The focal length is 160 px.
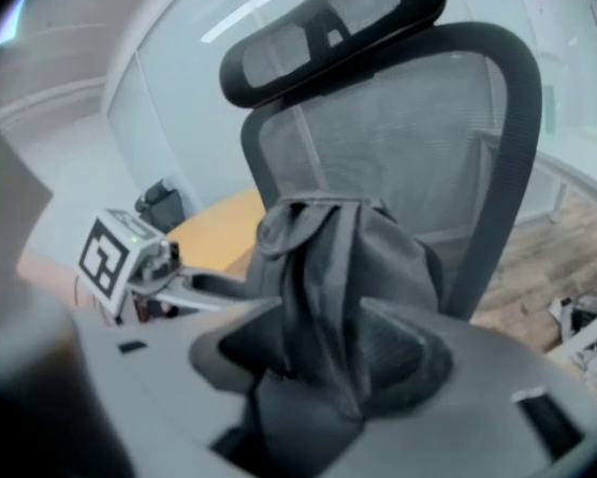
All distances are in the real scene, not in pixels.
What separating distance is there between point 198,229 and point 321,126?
756 mm

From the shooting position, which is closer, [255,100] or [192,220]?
[255,100]

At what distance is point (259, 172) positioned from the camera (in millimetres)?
372

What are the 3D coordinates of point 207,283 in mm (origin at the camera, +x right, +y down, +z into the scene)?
(-110, 54, 185)

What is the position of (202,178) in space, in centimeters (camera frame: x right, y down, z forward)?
(-75.7, -45.0, 112.5)

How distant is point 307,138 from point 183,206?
5.276ft

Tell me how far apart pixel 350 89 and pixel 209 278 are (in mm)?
335

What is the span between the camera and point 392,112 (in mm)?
167

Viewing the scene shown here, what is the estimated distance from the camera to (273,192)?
1.256ft

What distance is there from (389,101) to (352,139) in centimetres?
8.3

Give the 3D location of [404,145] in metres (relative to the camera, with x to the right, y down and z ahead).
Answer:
(0.152, -0.134, 0.182)

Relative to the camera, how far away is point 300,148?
0.292 m

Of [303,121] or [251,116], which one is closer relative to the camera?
[303,121]

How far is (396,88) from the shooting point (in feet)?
0.466

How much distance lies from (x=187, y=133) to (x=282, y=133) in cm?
112.0

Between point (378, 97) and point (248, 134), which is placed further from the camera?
point (248, 134)

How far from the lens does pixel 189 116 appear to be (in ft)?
2.708

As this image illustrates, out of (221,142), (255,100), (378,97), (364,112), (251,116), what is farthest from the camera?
(221,142)

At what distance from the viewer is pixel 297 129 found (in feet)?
0.890

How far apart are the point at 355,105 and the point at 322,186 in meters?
0.158

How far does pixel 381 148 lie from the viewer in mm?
208

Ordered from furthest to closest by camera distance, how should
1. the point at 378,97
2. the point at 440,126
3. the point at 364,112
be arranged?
the point at 364,112, the point at 378,97, the point at 440,126

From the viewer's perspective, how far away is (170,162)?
3.645 feet
